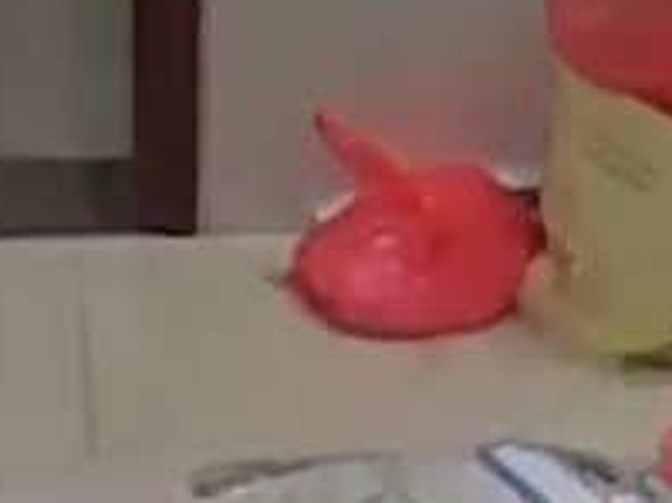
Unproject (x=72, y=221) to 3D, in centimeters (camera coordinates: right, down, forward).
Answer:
(-28.1, -3.2, 216.2)

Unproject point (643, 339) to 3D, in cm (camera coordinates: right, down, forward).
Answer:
(31.1, 8.9, 195.7)

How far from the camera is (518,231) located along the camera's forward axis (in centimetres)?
202.0

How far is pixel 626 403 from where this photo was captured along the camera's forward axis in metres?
2.10

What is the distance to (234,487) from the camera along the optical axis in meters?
0.53

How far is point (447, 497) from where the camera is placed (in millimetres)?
532

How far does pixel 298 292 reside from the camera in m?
2.10

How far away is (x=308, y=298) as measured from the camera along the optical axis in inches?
81.77

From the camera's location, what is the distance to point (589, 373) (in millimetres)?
2078

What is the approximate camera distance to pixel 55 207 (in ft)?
6.83

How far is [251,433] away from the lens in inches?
88.42
